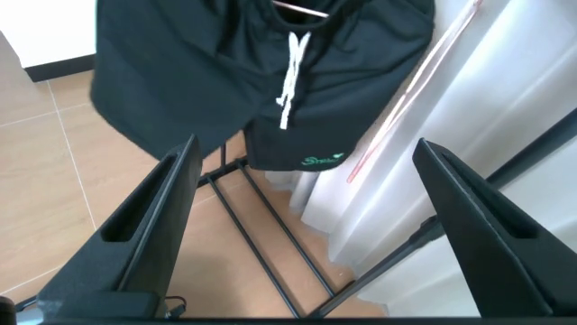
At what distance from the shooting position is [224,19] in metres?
0.43

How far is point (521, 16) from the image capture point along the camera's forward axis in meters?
0.39

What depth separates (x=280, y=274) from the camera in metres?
1.21

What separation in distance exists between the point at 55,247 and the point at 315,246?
103.3 cm

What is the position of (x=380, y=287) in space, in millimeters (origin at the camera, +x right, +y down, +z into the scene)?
(359, 464, 1089)

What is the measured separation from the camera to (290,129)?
64.6 centimetres

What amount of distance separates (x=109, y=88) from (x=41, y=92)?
143.6cm

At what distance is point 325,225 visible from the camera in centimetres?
126.8

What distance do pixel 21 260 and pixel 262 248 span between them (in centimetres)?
89.9

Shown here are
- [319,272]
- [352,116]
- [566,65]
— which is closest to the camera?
[566,65]

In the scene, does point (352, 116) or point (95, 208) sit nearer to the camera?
point (352, 116)

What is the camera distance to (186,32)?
17.46 inches

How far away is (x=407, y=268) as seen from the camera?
907 mm

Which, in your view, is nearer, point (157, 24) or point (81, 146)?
point (157, 24)

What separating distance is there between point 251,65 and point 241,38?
0.04 meters

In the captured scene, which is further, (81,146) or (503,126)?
(81,146)

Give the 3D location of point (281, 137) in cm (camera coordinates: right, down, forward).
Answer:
(-0.9, -6.1, 66.9)

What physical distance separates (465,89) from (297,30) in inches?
12.34

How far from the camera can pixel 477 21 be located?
430 mm

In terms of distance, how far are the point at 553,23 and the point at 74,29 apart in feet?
6.54

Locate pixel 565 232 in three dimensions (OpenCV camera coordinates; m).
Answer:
(0.484, 0.117, 0.494)

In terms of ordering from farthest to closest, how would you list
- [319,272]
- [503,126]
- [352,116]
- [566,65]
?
[319,272] → [352,116] → [503,126] → [566,65]

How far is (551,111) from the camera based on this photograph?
1.340ft
